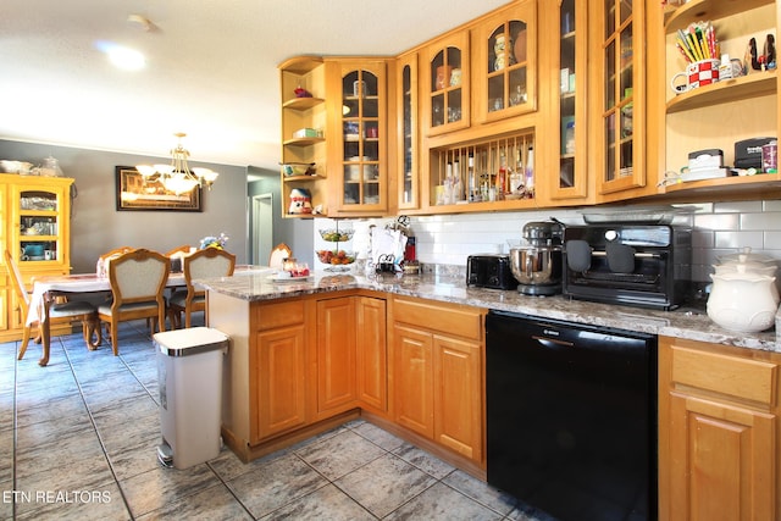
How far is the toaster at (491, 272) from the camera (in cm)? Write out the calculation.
Opposite edges: (466, 282), (517, 282)
Physical span ≈ 26.3 cm
Span in the image = 517 - 466 = 51 px
Focal length ≈ 410 px
Depth = focal length × physical span / span in the image = 410 × 26.3 / 51 = 211.4 cm
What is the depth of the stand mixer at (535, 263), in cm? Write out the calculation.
Opposite edges: (536, 221), (536, 295)
Physical span ≈ 34.1 cm
Span in the image = 295 - 221 = 74 px
Depth = focal length × physical span / span in the image = 410 × 34.1 / 74 = 188.9 cm
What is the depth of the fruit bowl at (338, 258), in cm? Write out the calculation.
Opposite edges: (317, 257), (355, 258)
Physical span ≈ 27.3 cm
Span in the image = √((355 - 317)² + (258 - 257)²) = 38 px
Depth = focal length × physical span / span in the image = 410 × 27.3 / 38 = 294.6 cm
